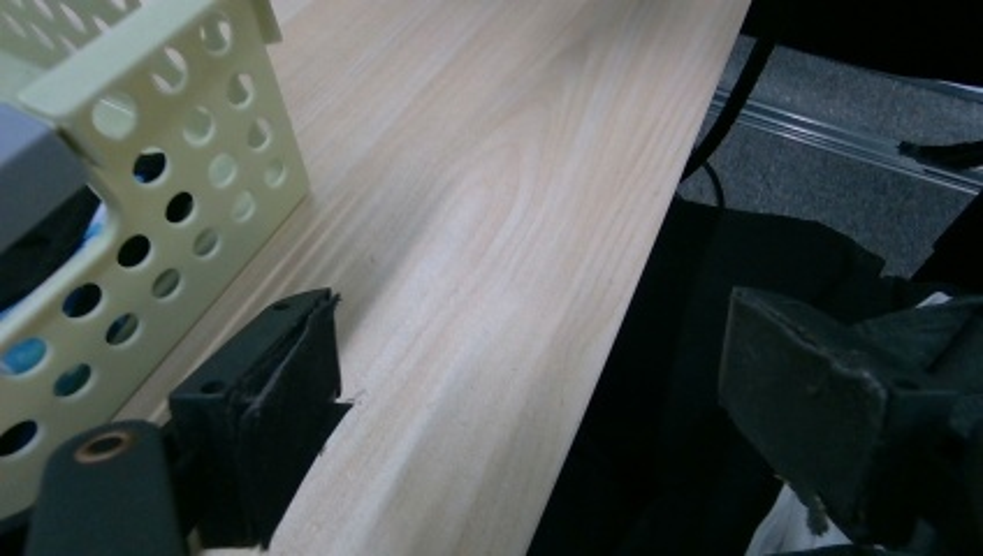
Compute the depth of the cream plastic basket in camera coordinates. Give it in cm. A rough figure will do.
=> About 11 cm.
